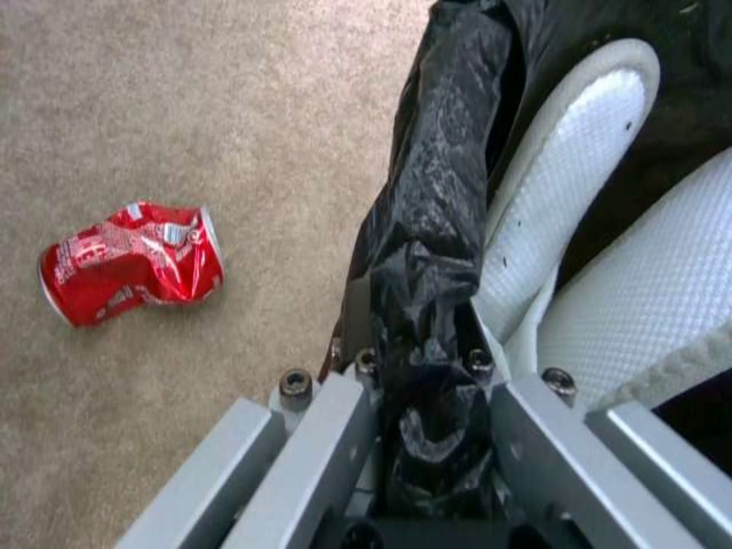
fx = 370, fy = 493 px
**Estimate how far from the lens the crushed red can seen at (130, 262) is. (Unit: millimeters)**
300 millimeters.

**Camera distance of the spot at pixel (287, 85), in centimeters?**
43 centimeters.

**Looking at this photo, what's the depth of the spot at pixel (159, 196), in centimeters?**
37 centimeters.

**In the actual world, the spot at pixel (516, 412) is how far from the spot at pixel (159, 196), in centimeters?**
38 centimeters.

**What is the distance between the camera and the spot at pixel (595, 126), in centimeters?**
15 centimeters.

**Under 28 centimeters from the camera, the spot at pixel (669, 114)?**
Yes.

